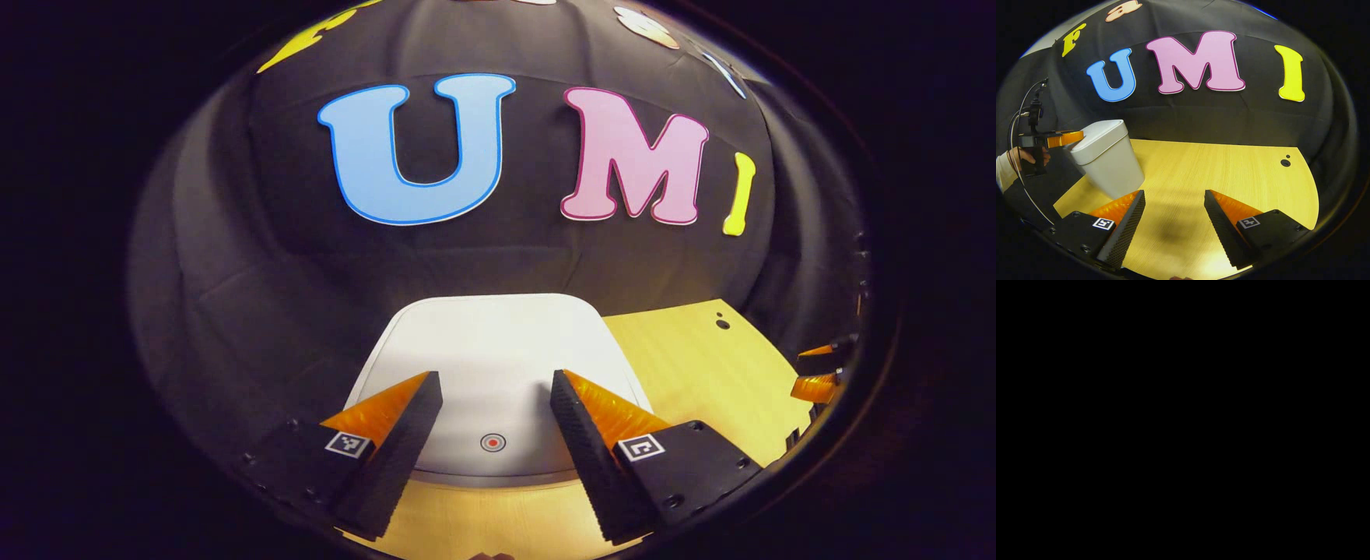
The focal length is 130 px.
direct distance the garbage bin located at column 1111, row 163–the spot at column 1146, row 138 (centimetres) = 41.3
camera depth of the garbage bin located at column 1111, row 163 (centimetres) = 32.8
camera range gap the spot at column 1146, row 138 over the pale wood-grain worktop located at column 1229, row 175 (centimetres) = 26.1
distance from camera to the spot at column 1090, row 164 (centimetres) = 26.6
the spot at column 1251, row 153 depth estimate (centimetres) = 55.9
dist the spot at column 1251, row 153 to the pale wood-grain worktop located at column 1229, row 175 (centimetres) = 19.8
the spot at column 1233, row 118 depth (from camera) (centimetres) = 52.0
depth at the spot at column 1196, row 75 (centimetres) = 43.1
